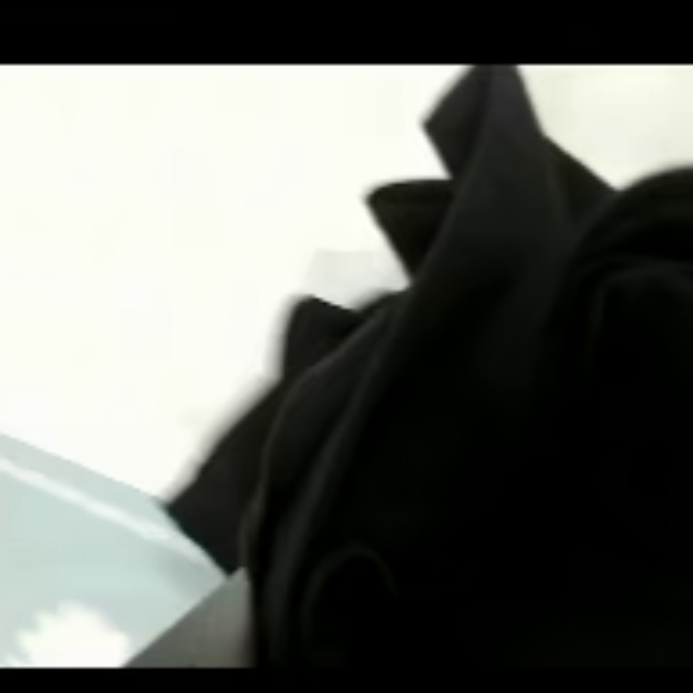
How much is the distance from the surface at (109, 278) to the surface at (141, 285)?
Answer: 25mm
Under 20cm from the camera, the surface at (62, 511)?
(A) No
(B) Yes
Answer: A
